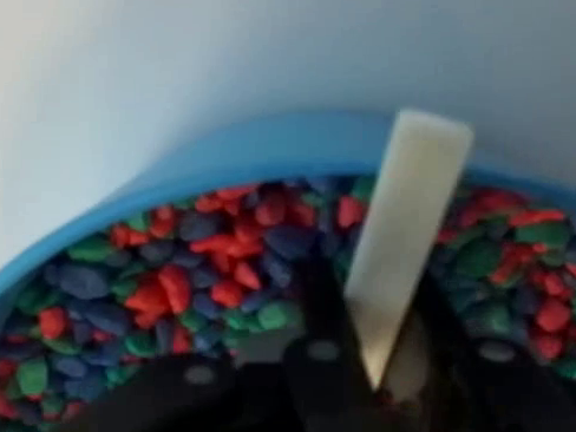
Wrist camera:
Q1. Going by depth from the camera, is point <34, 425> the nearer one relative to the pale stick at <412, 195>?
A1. no

